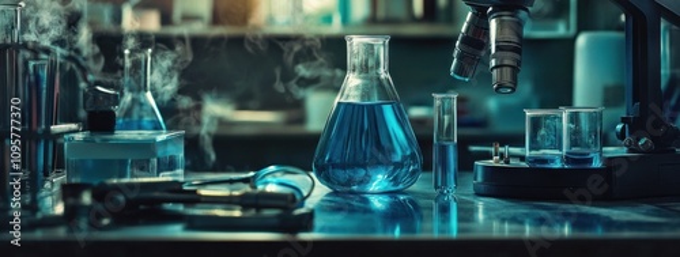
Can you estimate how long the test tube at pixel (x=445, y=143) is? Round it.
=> My estimate is 10 centimetres.
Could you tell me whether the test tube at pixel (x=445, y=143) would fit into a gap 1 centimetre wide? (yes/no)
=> no
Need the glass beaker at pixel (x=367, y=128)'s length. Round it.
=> 16 centimetres end to end.
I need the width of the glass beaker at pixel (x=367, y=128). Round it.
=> Around 9 centimetres across.
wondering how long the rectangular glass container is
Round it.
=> Probably 12 centimetres.
